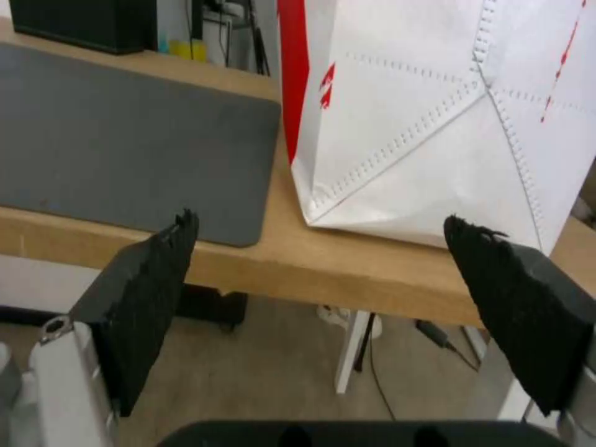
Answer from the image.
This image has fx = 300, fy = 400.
Question: please estimate depth for the spot at pixel column 350, row 81
Give it in centimetres. No need to be exact. Digits only.
Answer: 20

Question: Check whether the distance from the camera to the spot at pixel column 22, row 282 is below 200 cm.
Answer: yes

Question: Depth of the spot at pixel column 160, row 149 from the viewer? Give it in centimetres. No need to be exact. Digits only.
Answer: 30

Question: Calculate the distance from the bag at column 435, row 124 to the spot at pixel column 160, row 149. Give it in centimetres. No need to be exact. Digits only.
Answer: 25

Question: Camera-to-spot at pixel column 507, row 271 range? Give it in centimetres. No need to be exact. Digits only.
Answer: 9

Question: Taking depth into account, what's the distance between the spot at pixel column 181, row 314 and the spot at pixel column 136, row 212? Give it in centimetres. No need to be exact. Digits only.
Answer: 104

